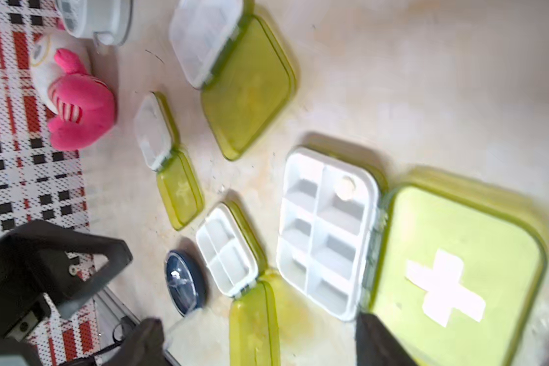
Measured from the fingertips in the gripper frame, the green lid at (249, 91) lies 5 mm to the left, 15 mm up and 193 mm forward.
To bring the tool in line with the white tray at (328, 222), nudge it right.
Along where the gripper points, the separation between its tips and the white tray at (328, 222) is 99 mm.
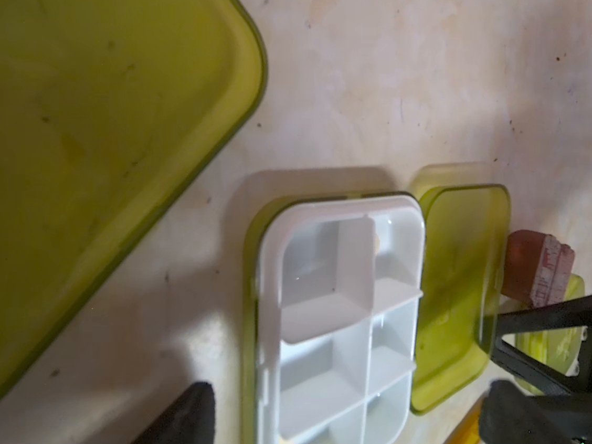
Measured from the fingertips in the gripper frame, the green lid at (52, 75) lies 58 mm to the left, 77 mm up and 10 mm forward.
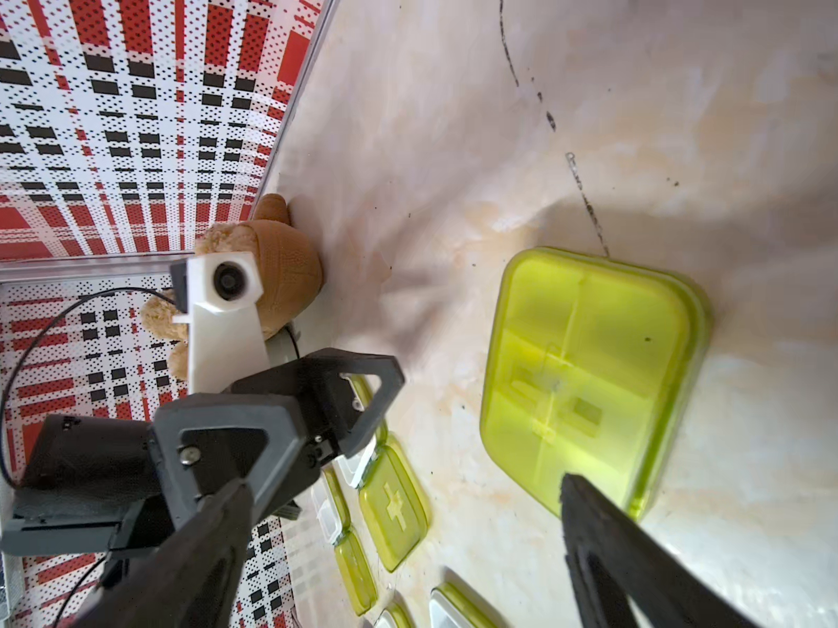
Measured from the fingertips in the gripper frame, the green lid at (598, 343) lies 66 mm to the right, 25 mm up and 39 mm forward.
